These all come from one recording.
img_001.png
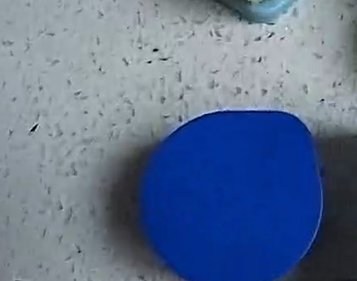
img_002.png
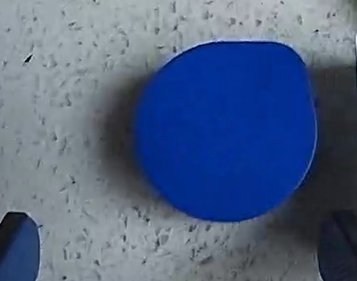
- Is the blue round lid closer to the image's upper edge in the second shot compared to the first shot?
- yes
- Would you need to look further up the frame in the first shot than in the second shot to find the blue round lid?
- no
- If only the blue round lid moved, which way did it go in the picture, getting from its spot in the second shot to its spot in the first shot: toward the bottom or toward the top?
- toward the bottom
